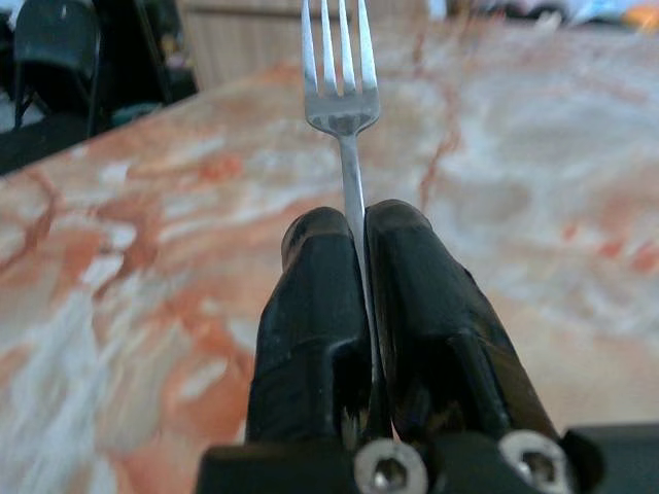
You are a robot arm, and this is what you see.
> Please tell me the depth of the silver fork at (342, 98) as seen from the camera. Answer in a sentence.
Relative to the camera, the silver fork at (342, 98) sits at a depth of 12.6cm.
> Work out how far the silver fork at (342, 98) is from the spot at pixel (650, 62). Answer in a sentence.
Measured point to point, the silver fork at (342, 98) and the spot at pixel (650, 62) are 57.7cm apart.
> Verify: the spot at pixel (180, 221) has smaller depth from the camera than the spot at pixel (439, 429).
No
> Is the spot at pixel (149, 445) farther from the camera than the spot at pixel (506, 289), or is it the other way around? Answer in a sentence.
Between the spot at pixel (149, 445) and the spot at pixel (506, 289), the one lying at greater depth is the spot at pixel (506, 289).
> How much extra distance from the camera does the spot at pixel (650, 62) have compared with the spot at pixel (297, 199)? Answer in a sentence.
Taking the spot at pixel (297, 199) as the reference, the spot at pixel (650, 62) is farther away by 19.9cm.
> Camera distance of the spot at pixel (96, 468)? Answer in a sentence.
The spot at pixel (96, 468) sits 16.3cm from the camera.
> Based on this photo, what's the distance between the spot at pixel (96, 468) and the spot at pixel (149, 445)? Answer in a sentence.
The real-world distance between the spot at pixel (96, 468) and the spot at pixel (149, 445) is approximately 2.0cm.
